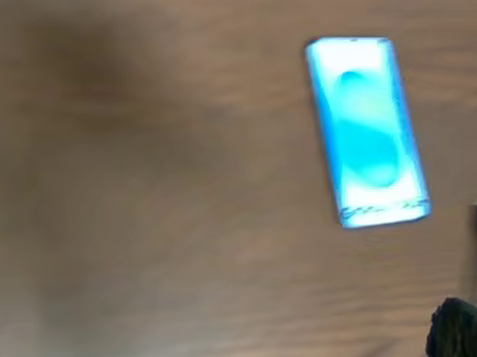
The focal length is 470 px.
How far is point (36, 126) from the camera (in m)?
0.32
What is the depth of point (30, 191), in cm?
30.6
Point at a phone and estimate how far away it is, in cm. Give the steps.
Location: (365, 124)
Opposite edges: (349, 38), (386, 222)
Span in the image = sqrt((386 - 349)^2 + (222 - 38)^2) = 188 px
Actual span: about 15.5 cm
Depth = focal length * actual span / span in the image = 470 * 15.5 / 188 = 38.8 cm
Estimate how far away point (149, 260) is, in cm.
31.4
